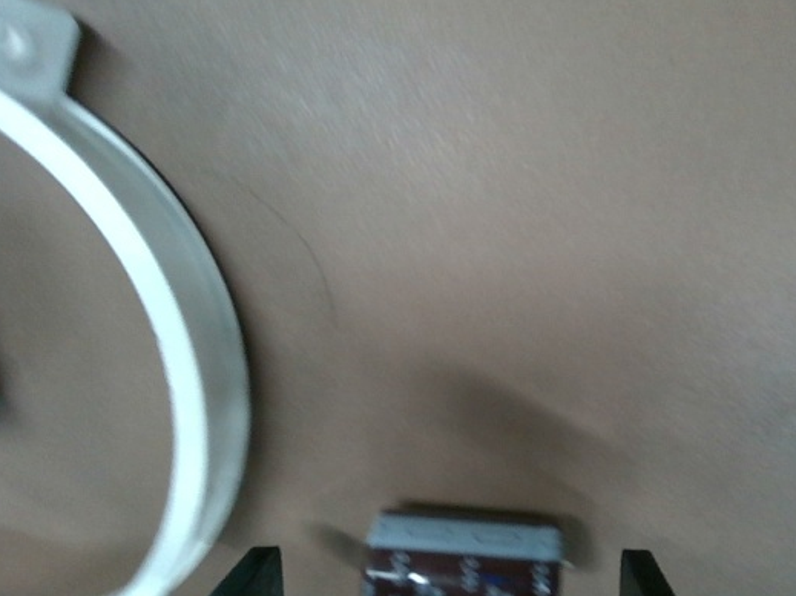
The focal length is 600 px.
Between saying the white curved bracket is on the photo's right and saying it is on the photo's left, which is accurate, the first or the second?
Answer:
the second
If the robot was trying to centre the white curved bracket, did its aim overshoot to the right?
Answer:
yes
